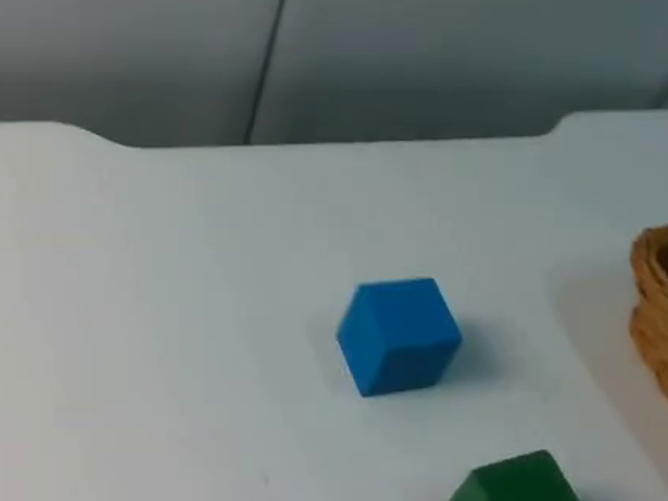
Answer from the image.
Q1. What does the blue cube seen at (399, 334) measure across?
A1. roughly 0.072 m

